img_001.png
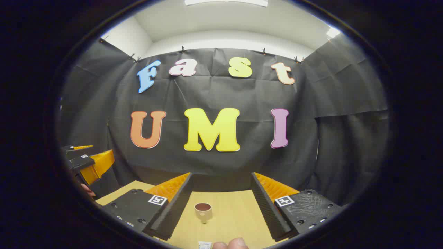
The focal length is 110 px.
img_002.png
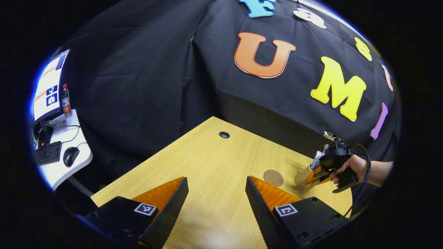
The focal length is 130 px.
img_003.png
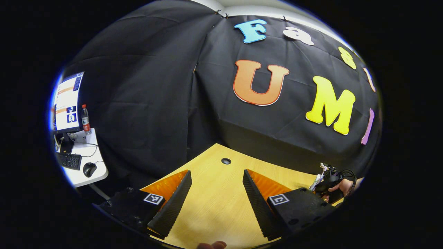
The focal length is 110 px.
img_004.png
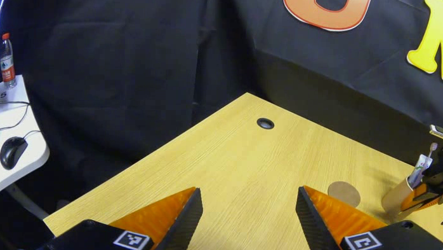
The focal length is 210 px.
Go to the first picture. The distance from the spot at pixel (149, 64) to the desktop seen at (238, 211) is 133.1 centimeters.
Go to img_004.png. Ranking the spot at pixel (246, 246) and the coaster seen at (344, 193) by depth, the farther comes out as the coaster seen at (344, 193).
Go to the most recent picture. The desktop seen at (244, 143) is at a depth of 45.8 centimeters.
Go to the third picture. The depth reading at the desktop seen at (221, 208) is 25.1 centimeters.
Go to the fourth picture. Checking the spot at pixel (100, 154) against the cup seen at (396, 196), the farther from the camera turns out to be the spot at pixel (100, 154).
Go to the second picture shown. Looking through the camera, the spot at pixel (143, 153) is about 61.9 centimeters away.
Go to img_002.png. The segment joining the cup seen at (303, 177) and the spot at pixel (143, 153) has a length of 82.5 centimeters.
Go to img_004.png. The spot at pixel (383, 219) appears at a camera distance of 29.4 centimeters.
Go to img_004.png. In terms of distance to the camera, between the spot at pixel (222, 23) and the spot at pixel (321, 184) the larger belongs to the spot at pixel (222, 23).
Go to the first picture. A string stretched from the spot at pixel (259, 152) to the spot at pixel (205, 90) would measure 55.5 centimeters.
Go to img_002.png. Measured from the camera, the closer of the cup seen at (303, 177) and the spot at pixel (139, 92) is the cup seen at (303, 177).
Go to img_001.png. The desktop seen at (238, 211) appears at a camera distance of 44.0 centimeters.
